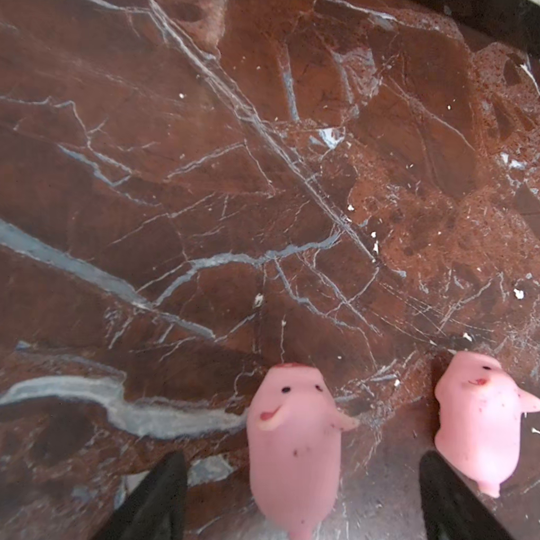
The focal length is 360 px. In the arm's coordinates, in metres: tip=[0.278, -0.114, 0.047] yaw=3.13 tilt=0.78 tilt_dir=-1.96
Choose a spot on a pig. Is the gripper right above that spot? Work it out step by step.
Pig: at (480, 398)
Where the gripper would land: (286, 461)
Offset right in the picture ≈ 0.077 m
Offset up in the picture ≈ 0.015 m
Picture right, in the arm's axes = (cos(yaw), sin(yaw)) = (cos(3.13), sin(3.13)) = (-1.000, 0.012)
Picture up, in the arm's axes = (-sin(yaw), cos(yaw)) = (-0.012, -1.000)
Move = offset right × picture right + offset up × picture up = 0.077 × (-1.000, 0.012) + 0.015 × (-0.012, -1.000) = (-0.077, -0.014) m
New position = tip + move = (0.278, -0.114) + (-0.077, -0.014) = (0.201, -0.128) m
Length of the move = √((-0.077)² + (-0.014)²) = 0.078 m
Lined up (within 0.02 m)? 0.078 ≥ 0.02, so no
